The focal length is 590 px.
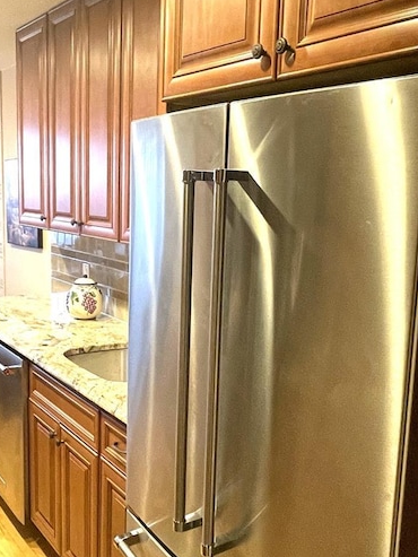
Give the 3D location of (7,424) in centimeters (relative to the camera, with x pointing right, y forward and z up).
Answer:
(-92, 263, -67)

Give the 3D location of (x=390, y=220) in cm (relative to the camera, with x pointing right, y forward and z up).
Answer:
(28, 92, 9)

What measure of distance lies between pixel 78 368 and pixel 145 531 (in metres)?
0.75

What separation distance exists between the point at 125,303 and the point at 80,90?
1014 millimetres

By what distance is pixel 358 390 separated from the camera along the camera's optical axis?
98cm

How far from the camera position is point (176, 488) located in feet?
4.41

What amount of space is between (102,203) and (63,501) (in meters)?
1.18

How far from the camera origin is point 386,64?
3.56ft

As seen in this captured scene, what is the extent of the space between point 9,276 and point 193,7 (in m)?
3.21

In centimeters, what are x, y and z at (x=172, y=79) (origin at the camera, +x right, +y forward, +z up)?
(-10, 158, 53)

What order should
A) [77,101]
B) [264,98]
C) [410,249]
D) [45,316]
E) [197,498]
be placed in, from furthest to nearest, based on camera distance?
[45,316], [77,101], [197,498], [264,98], [410,249]

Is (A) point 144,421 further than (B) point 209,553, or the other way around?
(A) point 144,421

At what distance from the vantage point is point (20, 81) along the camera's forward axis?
9.90 feet

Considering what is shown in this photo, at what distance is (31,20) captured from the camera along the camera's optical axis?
287 cm

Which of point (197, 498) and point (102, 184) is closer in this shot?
point (197, 498)

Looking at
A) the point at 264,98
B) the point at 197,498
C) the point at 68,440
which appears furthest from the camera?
the point at 68,440

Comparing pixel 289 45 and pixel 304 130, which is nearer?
pixel 304 130

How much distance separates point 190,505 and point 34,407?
1.25 meters

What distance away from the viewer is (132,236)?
155 cm

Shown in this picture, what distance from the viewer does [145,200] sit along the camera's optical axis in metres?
1.48

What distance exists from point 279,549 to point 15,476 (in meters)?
1.80

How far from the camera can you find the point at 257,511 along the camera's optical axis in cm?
118

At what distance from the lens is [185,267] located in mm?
1258
